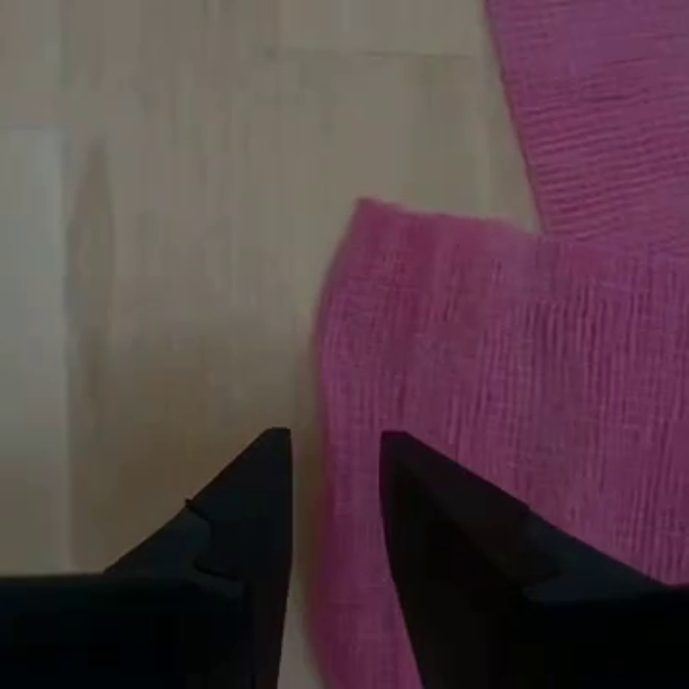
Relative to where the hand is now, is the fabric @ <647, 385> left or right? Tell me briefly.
right
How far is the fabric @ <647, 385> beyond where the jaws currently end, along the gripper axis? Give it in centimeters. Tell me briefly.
2.7 cm in the pointing direction.
